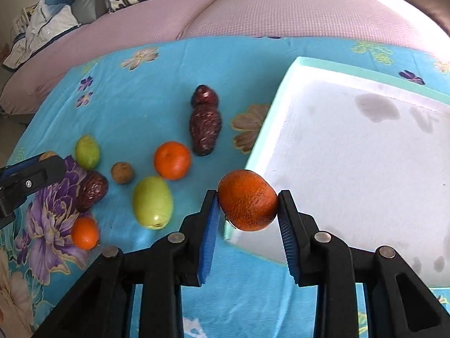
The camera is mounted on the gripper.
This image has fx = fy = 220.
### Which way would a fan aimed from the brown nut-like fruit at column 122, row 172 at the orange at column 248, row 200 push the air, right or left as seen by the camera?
right

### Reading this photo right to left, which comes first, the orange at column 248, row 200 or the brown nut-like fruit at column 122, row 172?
the orange

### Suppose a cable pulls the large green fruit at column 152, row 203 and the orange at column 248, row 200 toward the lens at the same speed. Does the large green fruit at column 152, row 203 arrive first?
no

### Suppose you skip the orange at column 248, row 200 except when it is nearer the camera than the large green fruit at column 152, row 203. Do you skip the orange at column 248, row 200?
no

